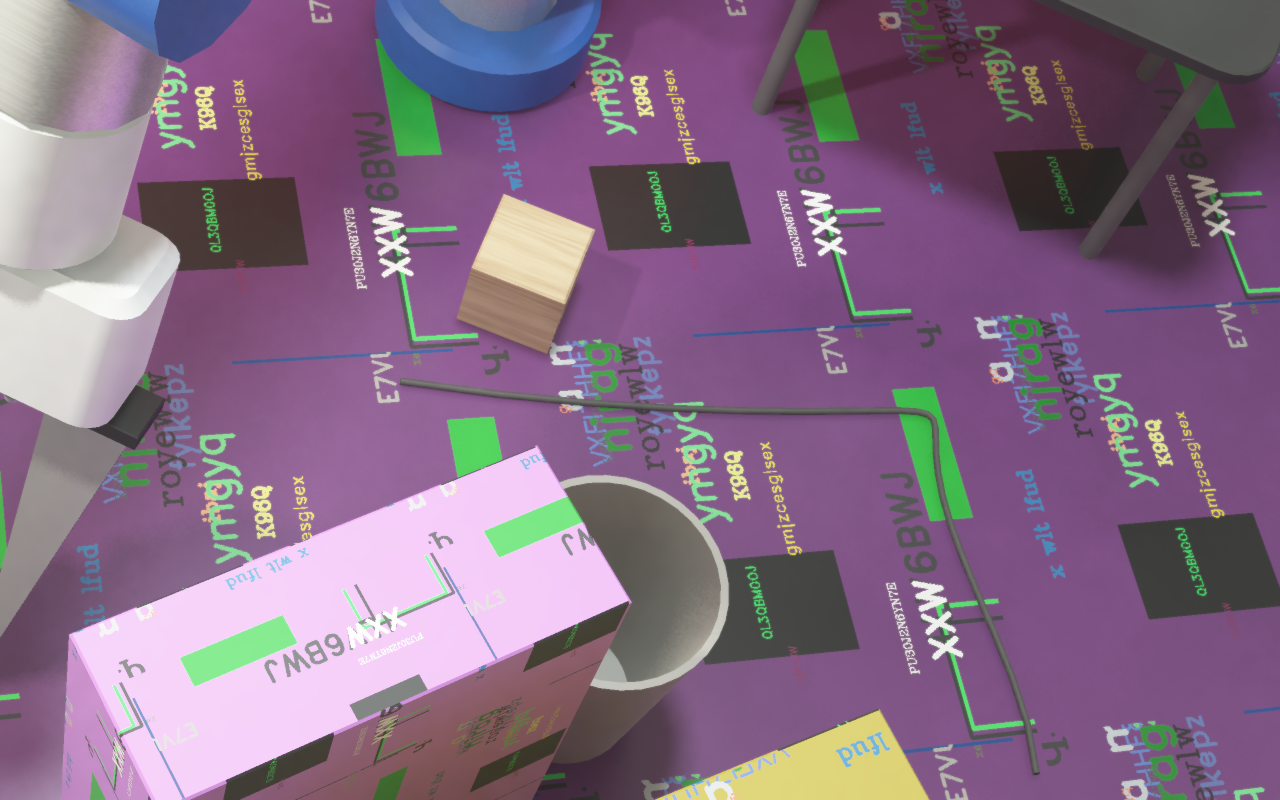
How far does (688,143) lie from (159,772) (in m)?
0.510

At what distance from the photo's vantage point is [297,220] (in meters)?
1.020

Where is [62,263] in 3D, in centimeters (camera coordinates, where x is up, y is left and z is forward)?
(3.9, 16.7, 68.2)

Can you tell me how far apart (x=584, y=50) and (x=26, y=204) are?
0.447 meters

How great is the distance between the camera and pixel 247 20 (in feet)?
3.508

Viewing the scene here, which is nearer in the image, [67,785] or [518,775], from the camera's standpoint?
[67,785]

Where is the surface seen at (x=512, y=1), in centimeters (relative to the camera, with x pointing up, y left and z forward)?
(17.5, 5.6, 103.7)

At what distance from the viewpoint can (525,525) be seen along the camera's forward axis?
72.4 centimetres

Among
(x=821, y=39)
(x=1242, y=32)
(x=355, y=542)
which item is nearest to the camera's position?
(x=355, y=542)

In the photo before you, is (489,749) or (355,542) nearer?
(355,542)

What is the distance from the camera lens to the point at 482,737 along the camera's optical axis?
29.82 inches

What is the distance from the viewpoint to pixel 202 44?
63.5 centimetres

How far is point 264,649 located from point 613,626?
0.363 ft

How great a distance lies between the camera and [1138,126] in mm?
1159

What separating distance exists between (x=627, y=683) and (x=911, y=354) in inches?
11.24

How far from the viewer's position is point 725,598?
85.7cm

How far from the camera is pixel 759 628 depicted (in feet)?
3.180

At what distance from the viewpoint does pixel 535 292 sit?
979mm

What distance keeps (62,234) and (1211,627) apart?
556 millimetres

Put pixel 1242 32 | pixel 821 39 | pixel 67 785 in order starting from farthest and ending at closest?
pixel 821 39, pixel 1242 32, pixel 67 785

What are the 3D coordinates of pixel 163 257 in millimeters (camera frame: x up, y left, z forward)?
(43, 142, 707)

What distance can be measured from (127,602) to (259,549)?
0.184ft

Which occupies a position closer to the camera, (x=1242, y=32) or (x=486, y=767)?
(x=486, y=767)
